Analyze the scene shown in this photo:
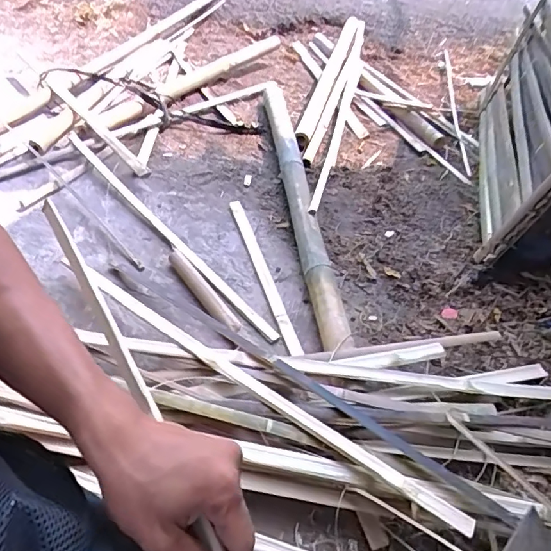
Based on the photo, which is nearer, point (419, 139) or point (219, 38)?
point (419, 139)

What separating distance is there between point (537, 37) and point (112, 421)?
167.3 centimetres

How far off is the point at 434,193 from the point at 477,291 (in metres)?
0.400

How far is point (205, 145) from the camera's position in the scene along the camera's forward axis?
60.09 inches

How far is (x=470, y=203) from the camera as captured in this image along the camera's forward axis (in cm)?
127.9

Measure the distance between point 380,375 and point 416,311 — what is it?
0.820 ft

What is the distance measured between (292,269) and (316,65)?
55.00 inches

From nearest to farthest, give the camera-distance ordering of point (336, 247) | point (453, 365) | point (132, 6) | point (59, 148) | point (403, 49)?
1. point (453, 365)
2. point (336, 247)
3. point (59, 148)
4. point (403, 49)
5. point (132, 6)

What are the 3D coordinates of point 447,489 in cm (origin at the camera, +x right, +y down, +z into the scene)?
(23.6, 29.4, 67.6)

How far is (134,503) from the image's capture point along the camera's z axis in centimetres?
31.6

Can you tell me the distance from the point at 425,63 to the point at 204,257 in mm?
1572

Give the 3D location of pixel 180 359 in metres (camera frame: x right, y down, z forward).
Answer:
(-0.157, 0.139, 0.814)

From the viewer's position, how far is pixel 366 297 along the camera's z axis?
41.99 inches

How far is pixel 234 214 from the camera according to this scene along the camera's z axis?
1232mm

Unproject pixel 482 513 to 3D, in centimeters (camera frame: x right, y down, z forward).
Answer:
(27.6, 31.7, 65.6)

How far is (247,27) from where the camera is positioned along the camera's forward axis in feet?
7.992

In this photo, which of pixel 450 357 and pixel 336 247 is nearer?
pixel 450 357

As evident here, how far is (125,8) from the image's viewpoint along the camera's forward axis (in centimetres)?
251.4

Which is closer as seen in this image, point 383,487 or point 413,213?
point 383,487

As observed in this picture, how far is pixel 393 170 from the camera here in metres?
1.450

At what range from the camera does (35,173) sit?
126.1 centimetres

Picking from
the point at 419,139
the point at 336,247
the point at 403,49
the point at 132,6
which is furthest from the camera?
the point at 132,6

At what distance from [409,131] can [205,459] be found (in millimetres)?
1520
